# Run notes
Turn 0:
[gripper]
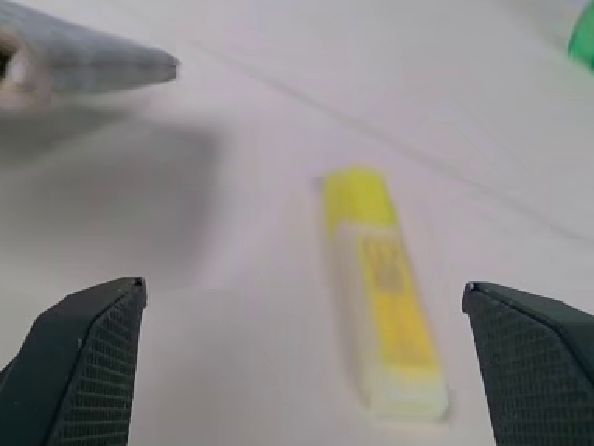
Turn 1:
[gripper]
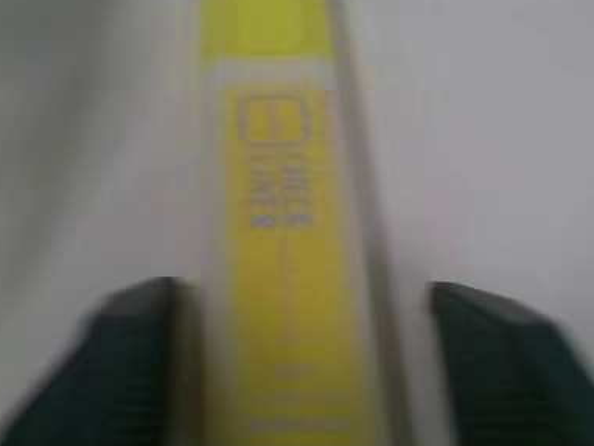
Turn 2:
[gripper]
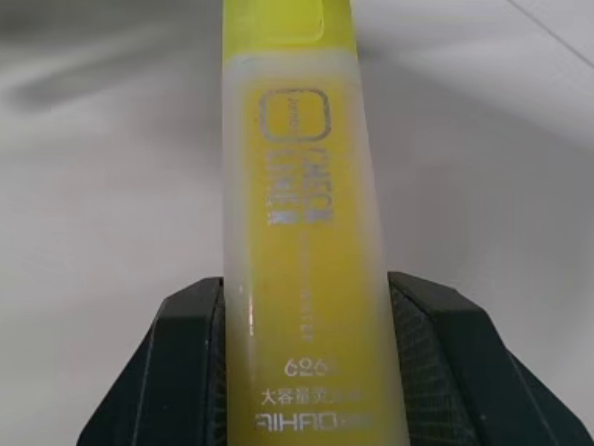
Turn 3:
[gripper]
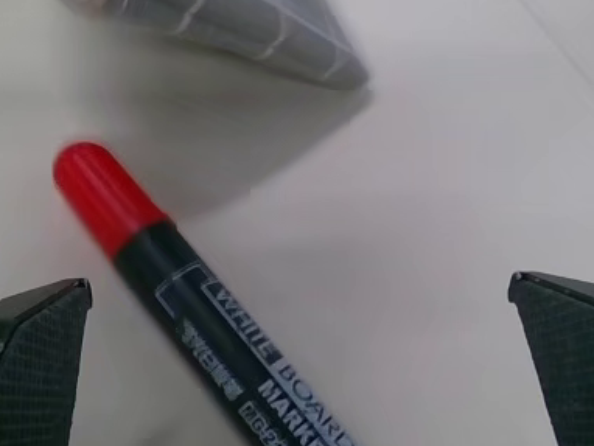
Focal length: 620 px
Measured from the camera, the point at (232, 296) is 5.6 inches away.
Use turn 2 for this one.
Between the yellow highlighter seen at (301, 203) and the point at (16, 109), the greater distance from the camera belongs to the point at (16, 109).
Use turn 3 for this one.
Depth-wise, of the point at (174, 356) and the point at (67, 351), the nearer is the point at (67, 351).
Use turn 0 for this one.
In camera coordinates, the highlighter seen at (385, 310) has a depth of 7.7 inches.
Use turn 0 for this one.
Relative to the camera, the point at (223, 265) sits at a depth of 8.3 inches.
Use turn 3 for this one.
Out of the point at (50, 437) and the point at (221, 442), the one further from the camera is the point at (221, 442).
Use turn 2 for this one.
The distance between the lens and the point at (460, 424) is 2.5 inches.
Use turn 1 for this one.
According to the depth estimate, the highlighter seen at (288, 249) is 3.7 inches from the camera.
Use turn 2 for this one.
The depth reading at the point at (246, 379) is 3.1 inches.
